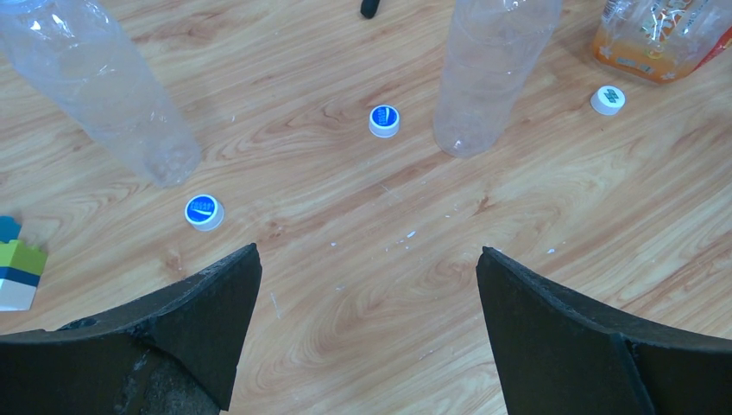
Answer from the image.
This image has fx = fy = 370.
Prompt: Let me check the distance from the orange-labelled bottle at pixel (665,35) to the white cap at pixel (608,101).
Response: It's about 7.6 centimeters.

Prompt: Let me check the distance from pixel (627,388) to pixel (308,311).
Response: It's about 27.0 centimeters.

Prompt: Let me check the distance from pixel (400,347) to pixel (577,103).
Response: It's about 31.5 centimeters.

Prompt: Let me check the distance from pixel (75,174) to pixel (664,102).
Response: It's about 61.1 centimeters.

